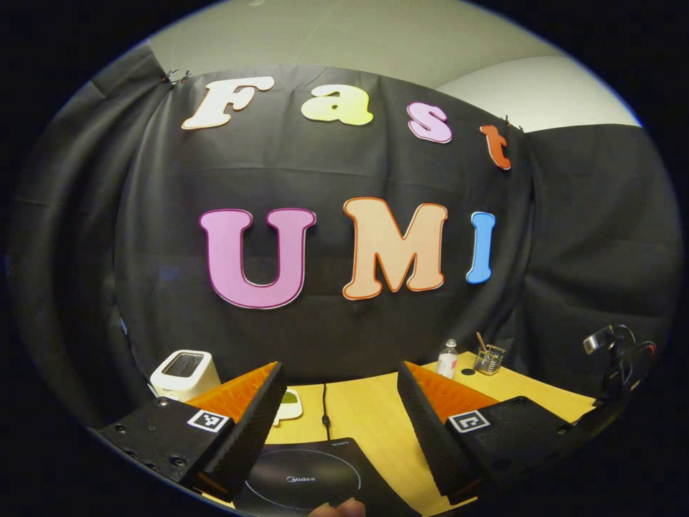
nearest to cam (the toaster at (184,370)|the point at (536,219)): The toaster at (184,370)
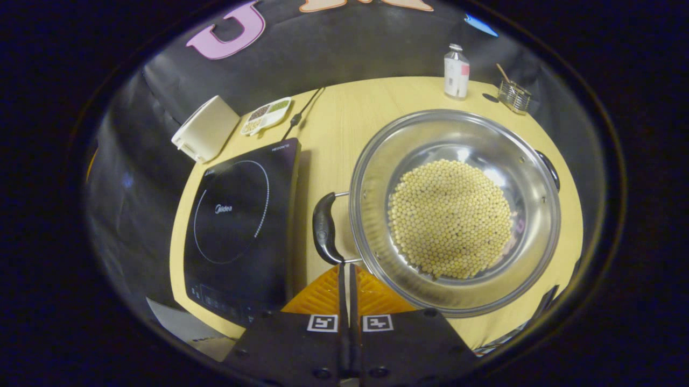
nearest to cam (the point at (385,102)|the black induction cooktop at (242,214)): The black induction cooktop at (242,214)
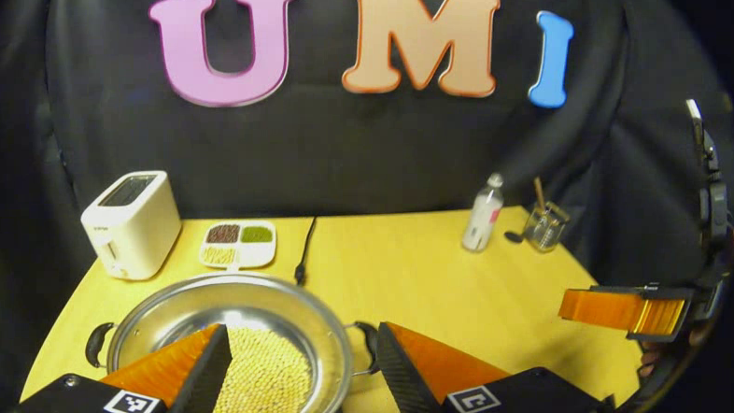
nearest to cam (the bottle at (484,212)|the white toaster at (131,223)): The white toaster
